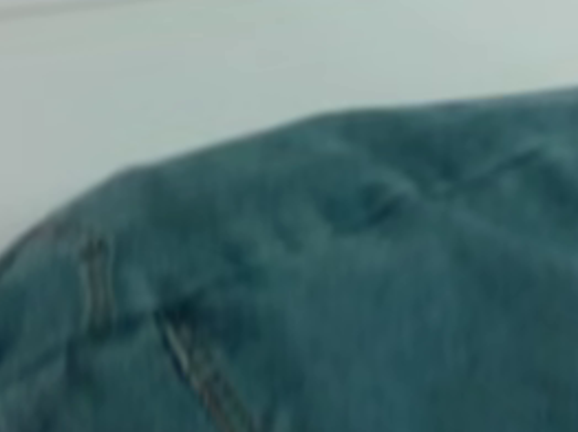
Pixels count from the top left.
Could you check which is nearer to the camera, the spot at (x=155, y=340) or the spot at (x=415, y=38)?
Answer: The spot at (x=155, y=340).
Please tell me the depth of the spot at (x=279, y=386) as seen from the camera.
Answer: 34.3cm.
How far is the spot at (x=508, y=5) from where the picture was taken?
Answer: 56.4cm.
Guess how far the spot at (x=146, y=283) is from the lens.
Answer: 35.2cm.
